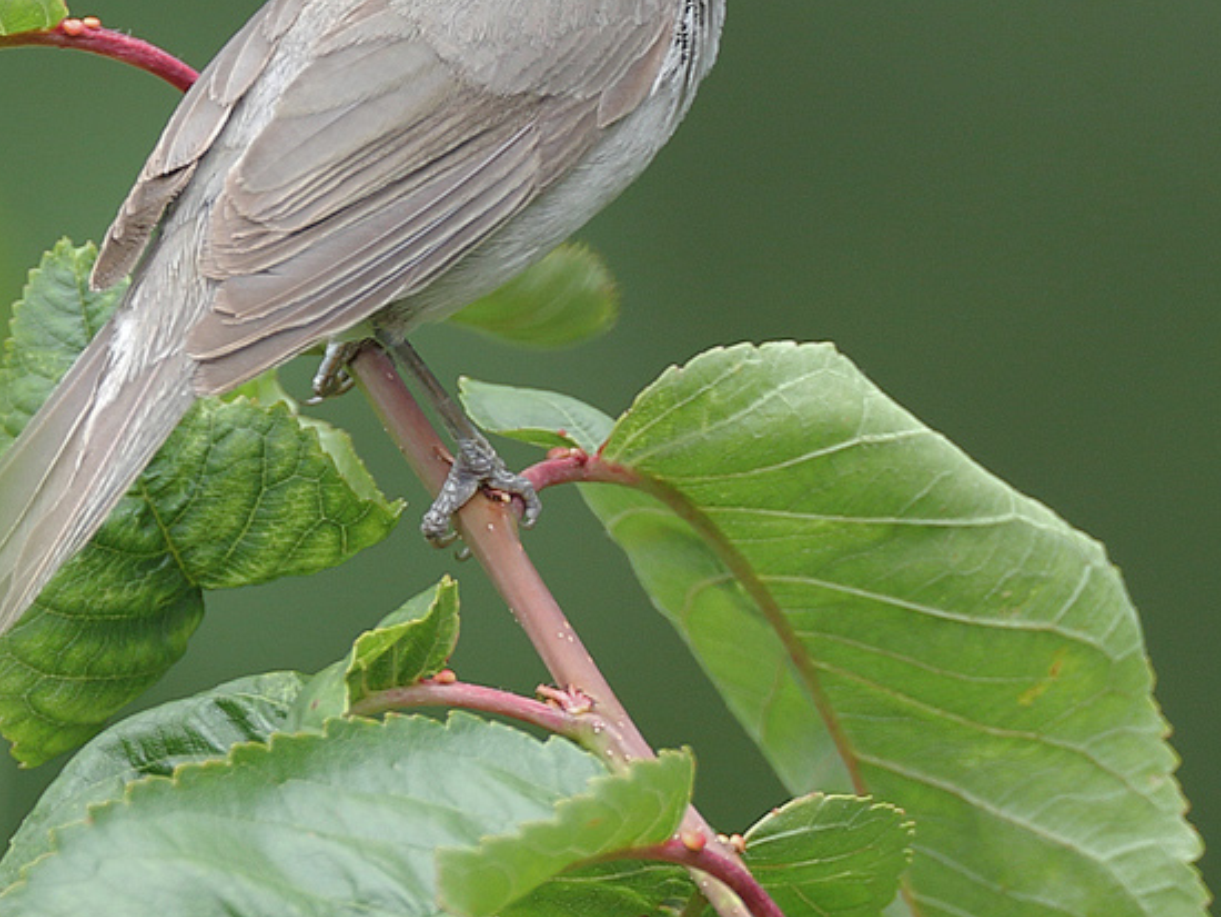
<question>Find the depth of the green leaf located at (156, 531). Use cm.</question>
<answer>~48.8 centimeters</answer>
